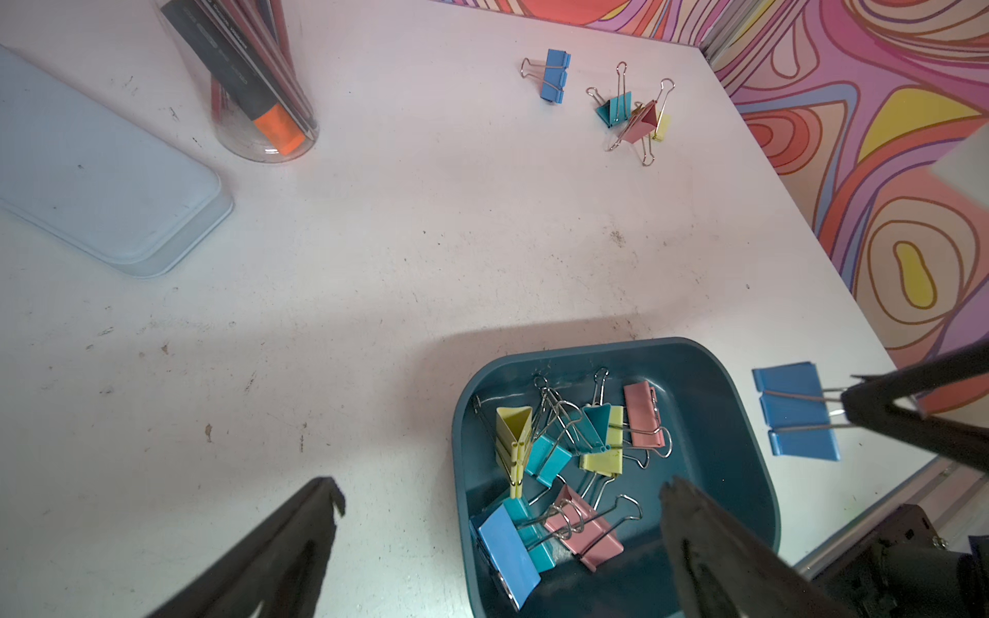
quick check: the pink clip at (640, 393) left or right of the tool tip
Tell me briefly.
=> right
Ignoring left-right and up-down, how far ahead of the fingers along the gripper's pointing direction is the pink clip at (640, 393), in mm? Tell me briefly.
=> Something like 180 millimeters.
